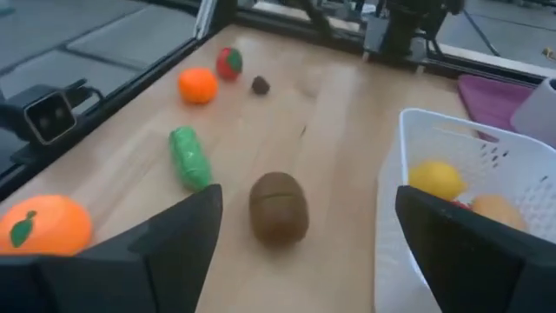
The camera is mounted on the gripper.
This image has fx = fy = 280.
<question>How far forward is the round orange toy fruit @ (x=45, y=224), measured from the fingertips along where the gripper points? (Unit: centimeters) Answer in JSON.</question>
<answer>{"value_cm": 6.7}</answer>
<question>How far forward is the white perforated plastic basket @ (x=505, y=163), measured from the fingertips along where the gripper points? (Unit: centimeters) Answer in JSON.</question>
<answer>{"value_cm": 17.2}</answer>
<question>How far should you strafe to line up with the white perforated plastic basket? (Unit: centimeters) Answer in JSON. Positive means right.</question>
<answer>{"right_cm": 22.5}</answer>
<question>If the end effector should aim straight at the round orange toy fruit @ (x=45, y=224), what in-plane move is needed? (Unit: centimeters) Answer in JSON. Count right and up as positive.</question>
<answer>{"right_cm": -17.1, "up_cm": -5.7}</answer>
